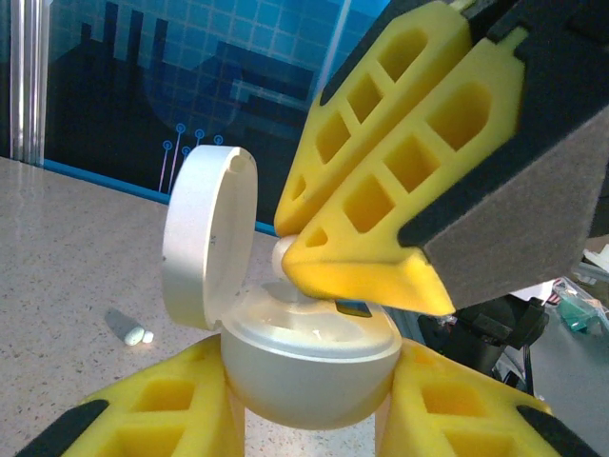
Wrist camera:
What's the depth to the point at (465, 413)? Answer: 67 millimetres
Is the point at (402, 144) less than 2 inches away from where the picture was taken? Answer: no
